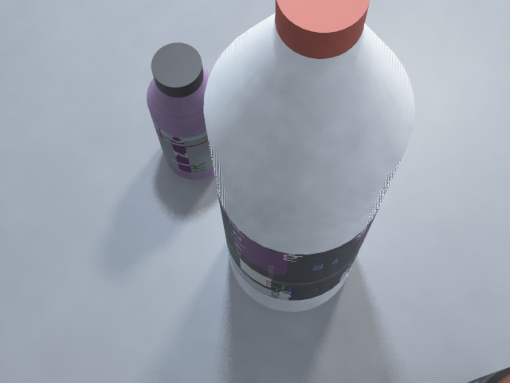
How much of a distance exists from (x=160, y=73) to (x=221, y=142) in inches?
5.89

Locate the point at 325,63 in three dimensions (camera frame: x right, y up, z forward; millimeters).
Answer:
(23, 42, 242)

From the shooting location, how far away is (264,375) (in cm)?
49.3

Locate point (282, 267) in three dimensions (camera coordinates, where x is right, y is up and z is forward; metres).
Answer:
(0.015, -0.041, 0.391)

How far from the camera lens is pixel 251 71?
26.6 centimetres

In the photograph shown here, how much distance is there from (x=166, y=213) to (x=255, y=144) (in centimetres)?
26.5

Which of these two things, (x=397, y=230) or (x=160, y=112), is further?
(x=397, y=230)

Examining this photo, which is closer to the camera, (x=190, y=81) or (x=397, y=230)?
(x=190, y=81)

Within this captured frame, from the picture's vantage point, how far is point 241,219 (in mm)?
345

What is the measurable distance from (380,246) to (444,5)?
211 mm

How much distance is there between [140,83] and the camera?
1.869 feet

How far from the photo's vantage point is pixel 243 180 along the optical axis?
0.957 ft

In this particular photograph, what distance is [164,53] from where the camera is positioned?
431 millimetres

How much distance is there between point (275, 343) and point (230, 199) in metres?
0.20

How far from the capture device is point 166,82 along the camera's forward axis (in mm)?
425

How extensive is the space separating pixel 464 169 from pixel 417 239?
0.07 metres

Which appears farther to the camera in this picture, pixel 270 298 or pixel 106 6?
pixel 106 6

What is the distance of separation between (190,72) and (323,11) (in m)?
0.21

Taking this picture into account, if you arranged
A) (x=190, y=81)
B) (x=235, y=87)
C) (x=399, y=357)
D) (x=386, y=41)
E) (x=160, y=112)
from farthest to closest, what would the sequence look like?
(x=386, y=41)
(x=399, y=357)
(x=160, y=112)
(x=190, y=81)
(x=235, y=87)

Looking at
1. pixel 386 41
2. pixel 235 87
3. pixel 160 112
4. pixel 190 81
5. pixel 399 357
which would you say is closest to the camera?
pixel 235 87

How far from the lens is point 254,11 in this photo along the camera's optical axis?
1.937 feet

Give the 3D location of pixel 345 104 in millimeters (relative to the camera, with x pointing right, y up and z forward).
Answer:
(32, 31, 259)

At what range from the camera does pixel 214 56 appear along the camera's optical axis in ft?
1.89
